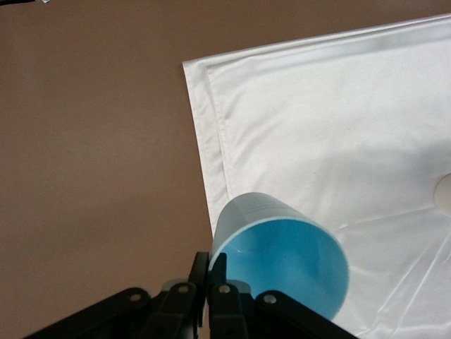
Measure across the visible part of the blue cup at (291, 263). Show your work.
True span ~ 8.8 cm
Endpoints: (218, 220), (345, 295)
Span in pixels = sqrt((345 - 218)**2 + (295 - 220)**2) = 147 px
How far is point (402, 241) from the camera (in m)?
0.538
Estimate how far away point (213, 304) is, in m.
0.106
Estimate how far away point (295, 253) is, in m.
0.203
